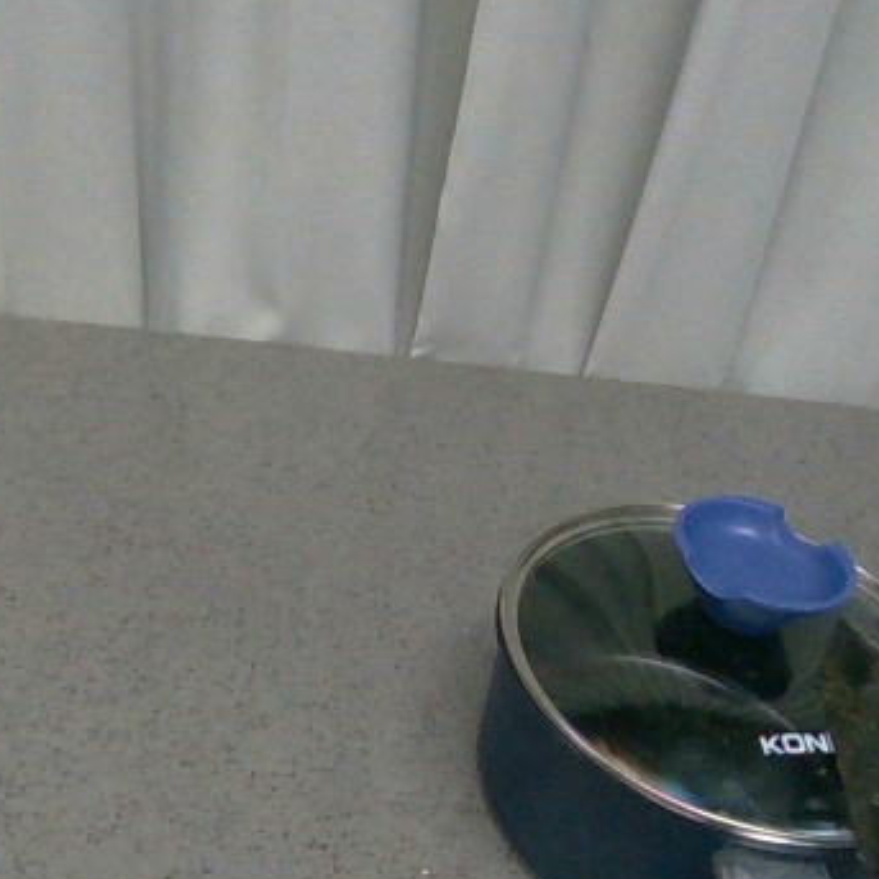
[request] Before grasping the dark navy round saucepan, does the gripper need to go left? (yes/no)
[reply] no
[request] Depth estimate for the dark navy round saucepan, please. No need to be exact. Write numbers in words.
[reply] three hundred twenty-nine millimetres
[request] Find the gripper-frame vertical offset from the pointing axis to the dark navy round saucepan. No need to be exact. Write numbers in words.
[reply] one hundred eighty-six millimetres down
